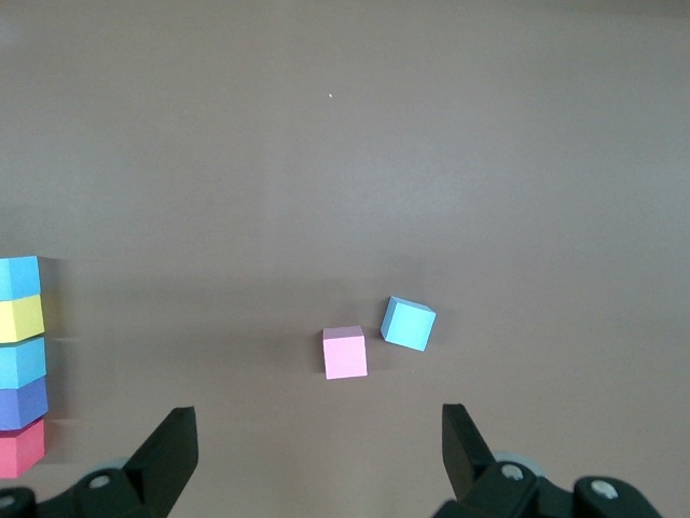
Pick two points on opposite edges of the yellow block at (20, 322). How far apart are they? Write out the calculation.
Actual span: about 5.8 cm
Edge pixels: (18, 299), (22, 339)
Apparent span = sqrt((22 - 18)^2 + (339 - 299)^2) = 40 px
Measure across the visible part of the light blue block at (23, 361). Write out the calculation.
Actual span: about 6.4 cm
Edge pixels: (23, 341), (23, 385)
Apparent span = 385 - 341 = 44 px
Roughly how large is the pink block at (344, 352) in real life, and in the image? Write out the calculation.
Actual span: about 7.4 cm
Edge pixels: (342, 327), (346, 376)
Apparent span = sqrt((346 - 342)^2 + (376 - 327)^2) = 49 px
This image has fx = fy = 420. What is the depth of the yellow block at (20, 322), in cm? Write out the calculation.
Distance = focal length * actual span / apparent span = 420 * 5.8 / 40 = 60.9 cm
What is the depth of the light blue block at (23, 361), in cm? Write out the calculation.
Distance = focal length * actual span / apparent span = 420 * 6.4 / 44 = 61.1 cm
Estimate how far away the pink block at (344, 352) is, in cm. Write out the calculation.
Distance = focal length * actual span / apparent span = 420 * 7.4 / 49 = 63.4 cm
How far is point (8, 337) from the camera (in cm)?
58.6
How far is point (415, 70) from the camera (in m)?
0.633
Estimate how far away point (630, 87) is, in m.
0.646
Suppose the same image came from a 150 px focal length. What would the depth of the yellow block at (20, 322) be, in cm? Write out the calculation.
Distance = focal length * actual span / apparent span = 150 * 5.8 / 40 = 21.8 cm
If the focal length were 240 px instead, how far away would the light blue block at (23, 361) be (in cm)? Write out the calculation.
Distance = focal length * actual span / apparent span = 240 * 6.4 / 44 = 34.9 cm
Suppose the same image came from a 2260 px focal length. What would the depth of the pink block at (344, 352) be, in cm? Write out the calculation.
Distance = focal length * actual span / apparent span = 2260 * 7.4 / 49 = 341.3 cm
